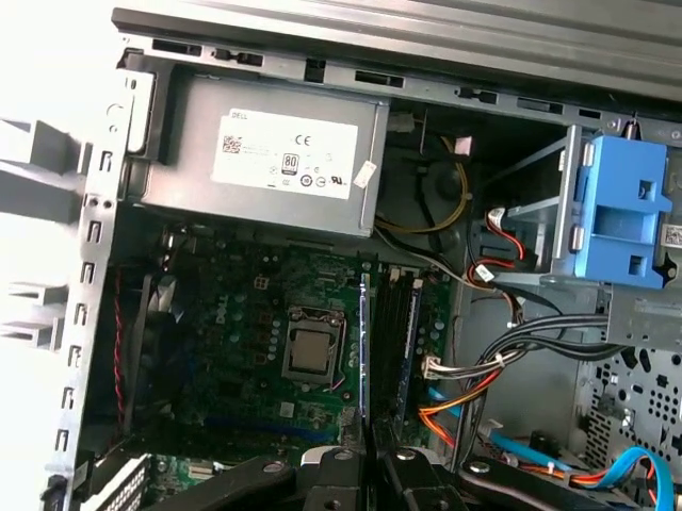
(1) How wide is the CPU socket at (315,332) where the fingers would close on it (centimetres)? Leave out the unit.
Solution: 4.8
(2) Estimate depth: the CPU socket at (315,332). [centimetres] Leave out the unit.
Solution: 37.3
